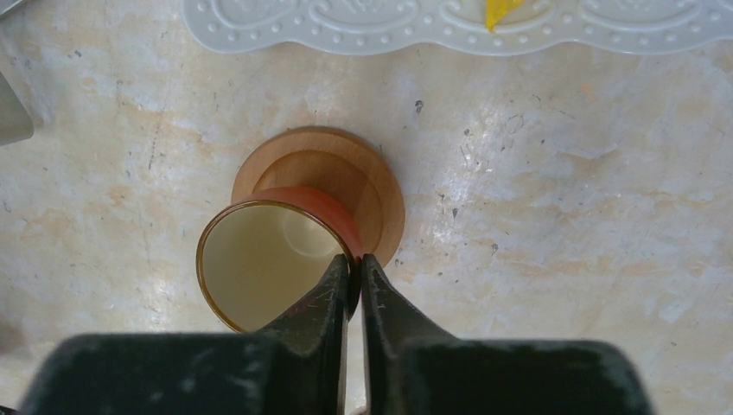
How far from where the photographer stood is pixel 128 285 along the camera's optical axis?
0.23 meters

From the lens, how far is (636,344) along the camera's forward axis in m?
0.21

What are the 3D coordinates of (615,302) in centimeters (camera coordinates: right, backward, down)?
(13.6, -20.3, 5.1)

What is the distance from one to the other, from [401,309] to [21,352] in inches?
12.17

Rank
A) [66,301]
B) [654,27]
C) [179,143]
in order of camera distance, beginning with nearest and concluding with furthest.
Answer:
[654,27] < [179,143] < [66,301]

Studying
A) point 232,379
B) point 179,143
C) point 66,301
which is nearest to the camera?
point 232,379

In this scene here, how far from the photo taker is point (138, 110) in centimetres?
18.7

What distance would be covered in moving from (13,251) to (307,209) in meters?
0.21

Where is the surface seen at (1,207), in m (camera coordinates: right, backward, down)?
(-0.213, -0.215, -0.002)

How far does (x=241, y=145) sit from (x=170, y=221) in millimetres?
64

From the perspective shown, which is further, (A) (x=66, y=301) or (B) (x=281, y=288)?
(A) (x=66, y=301)

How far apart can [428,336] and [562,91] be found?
14.2cm

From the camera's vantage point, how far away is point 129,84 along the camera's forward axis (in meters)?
0.18

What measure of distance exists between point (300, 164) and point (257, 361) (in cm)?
15.5

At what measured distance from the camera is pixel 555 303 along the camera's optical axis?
207 millimetres

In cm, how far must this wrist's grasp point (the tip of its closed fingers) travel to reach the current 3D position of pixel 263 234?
5.1

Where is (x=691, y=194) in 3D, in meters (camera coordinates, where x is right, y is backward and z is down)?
(0.157, -0.178, -0.007)

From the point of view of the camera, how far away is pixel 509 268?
20.1cm

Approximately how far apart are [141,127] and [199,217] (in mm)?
54

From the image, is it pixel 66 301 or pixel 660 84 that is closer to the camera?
pixel 660 84

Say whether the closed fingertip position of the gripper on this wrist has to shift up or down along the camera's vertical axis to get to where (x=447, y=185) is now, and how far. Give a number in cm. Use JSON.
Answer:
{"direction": "up", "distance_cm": 3.3}

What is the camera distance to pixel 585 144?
0.17 m

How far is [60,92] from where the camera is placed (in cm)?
18.7

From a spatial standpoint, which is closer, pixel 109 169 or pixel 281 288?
pixel 281 288

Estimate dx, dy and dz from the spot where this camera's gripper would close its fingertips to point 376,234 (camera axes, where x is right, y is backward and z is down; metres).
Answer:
(0.009, -0.043, -0.008)

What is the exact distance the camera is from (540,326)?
21.3 cm

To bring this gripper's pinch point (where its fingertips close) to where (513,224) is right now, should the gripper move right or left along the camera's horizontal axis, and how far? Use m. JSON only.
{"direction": "right", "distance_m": 0.080}
